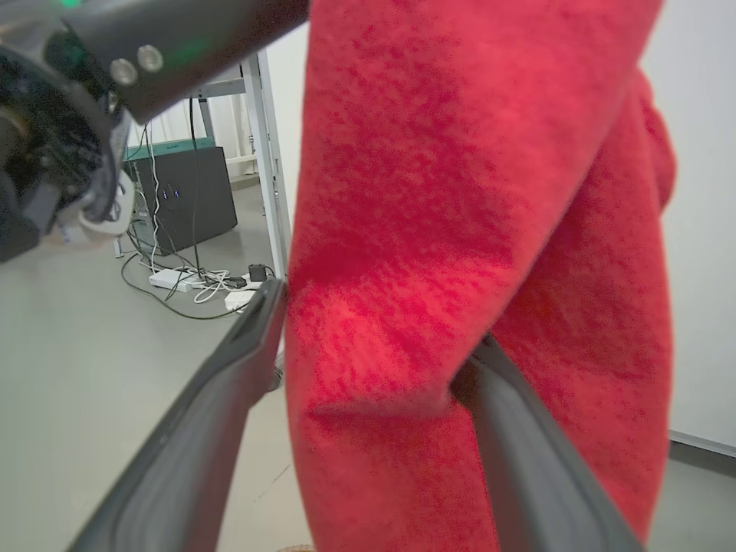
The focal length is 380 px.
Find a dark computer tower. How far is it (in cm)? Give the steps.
Position in the image: (184, 194)
Edge pixels: (171, 152), (201, 240)
Size in the image = sqrt((201 - 171)^2 + (240 - 152)^2) = 93 px
Physical size: about 48.1 cm
Depth = focal length * physical size / size in the image = 380 * 48.1 / 93 = 196.5 cm
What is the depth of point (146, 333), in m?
1.17
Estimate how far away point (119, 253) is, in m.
1.86
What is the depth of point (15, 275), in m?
1.75
